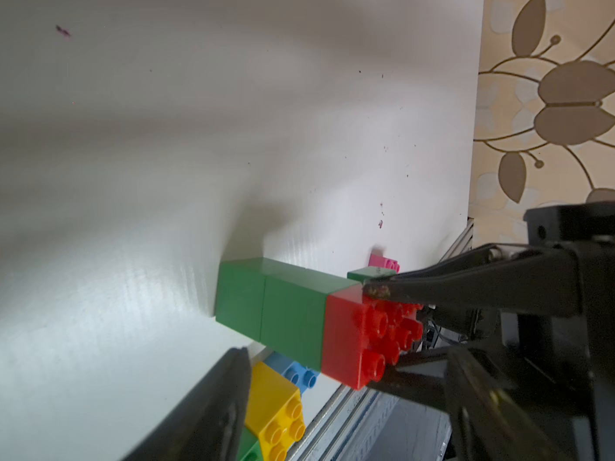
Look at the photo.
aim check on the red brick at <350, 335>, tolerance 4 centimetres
Yes.
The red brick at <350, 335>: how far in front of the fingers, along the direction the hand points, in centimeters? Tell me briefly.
2.5 centimetres in the pointing direction.
